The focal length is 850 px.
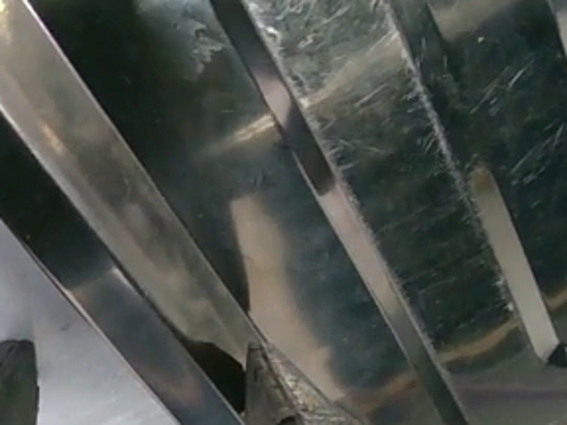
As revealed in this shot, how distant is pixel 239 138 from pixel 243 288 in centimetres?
2.9

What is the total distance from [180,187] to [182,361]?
3.4 centimetres

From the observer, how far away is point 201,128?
5.08 inches

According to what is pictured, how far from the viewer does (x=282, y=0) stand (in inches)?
4.81

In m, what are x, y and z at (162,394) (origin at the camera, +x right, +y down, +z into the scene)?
(-0.022, 0.033, 0.151)

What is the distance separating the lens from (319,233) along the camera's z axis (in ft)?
0.474

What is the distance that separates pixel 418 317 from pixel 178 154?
2.26 inches

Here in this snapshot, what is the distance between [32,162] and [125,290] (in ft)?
0.090

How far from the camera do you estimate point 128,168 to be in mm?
129

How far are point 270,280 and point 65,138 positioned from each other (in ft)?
0.146

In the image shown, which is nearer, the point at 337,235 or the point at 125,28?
the point at 125,28

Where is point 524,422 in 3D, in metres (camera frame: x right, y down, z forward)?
(0.050, 0.044, 0.183)

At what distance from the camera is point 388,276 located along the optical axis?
0.503 feet

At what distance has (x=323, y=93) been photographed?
13.1 cm

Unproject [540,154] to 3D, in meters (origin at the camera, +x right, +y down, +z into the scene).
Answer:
(0.042, -0.009, 0.148)

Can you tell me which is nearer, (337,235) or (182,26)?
(182,26)

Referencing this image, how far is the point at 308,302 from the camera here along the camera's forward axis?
152 millimetres

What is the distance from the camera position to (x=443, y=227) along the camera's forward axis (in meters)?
0.150

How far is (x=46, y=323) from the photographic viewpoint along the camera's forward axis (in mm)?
143

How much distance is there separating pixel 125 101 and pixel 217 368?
54 mm
